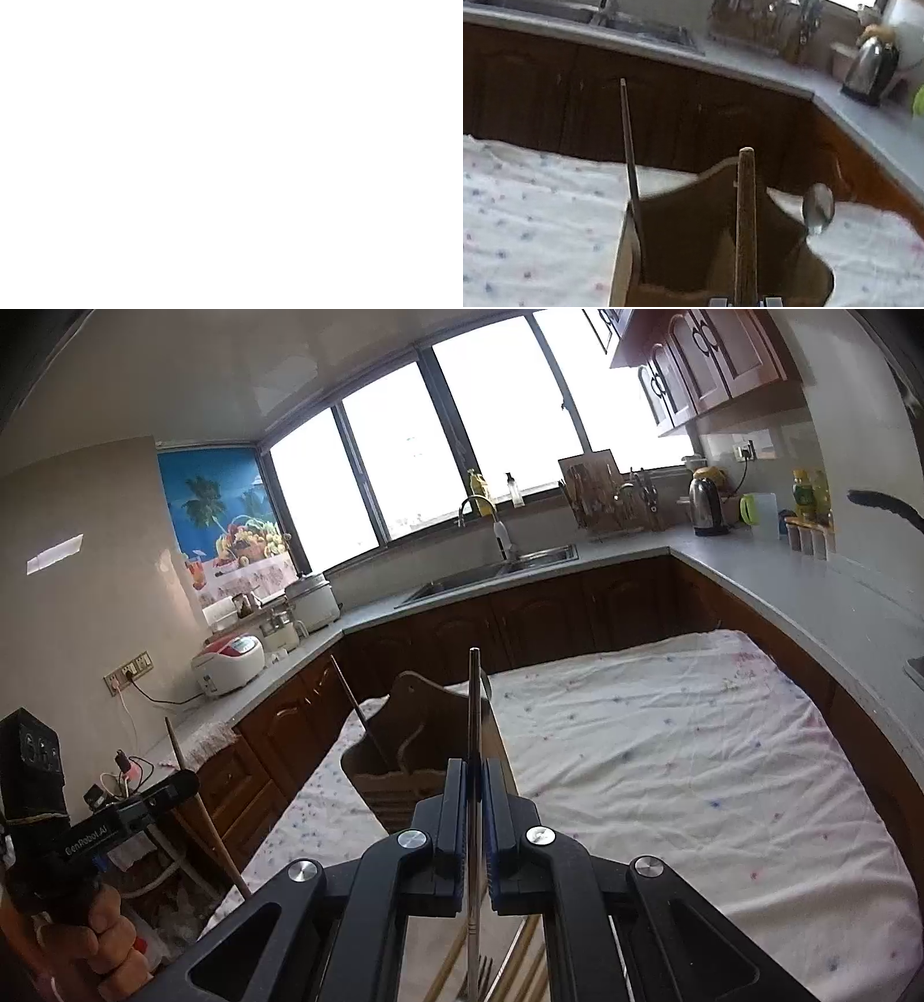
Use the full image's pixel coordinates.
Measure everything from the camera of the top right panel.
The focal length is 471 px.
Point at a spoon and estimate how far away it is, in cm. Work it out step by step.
Position in the image: (817, 207)
Edges: (818, 182), (818, 234)
Size in the image = 234 - 182 = 52 px
Physical size ≈ 4.2 cm
Depth = focal length · physical size / size in the image = 471 · 4.2 / 52 = 38.0 cm
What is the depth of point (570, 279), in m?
0.431
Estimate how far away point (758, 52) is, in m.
1.735
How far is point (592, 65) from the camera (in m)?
1.238
